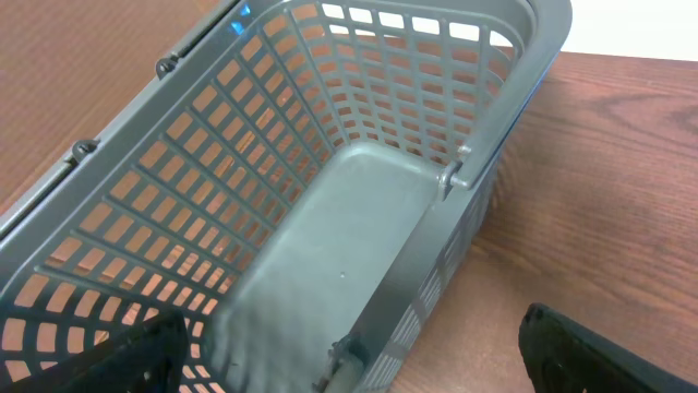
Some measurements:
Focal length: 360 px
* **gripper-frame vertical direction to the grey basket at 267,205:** Down
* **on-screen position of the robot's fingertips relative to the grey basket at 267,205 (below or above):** Below
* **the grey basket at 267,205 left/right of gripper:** Left
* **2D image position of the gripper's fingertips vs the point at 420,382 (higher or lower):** Higher
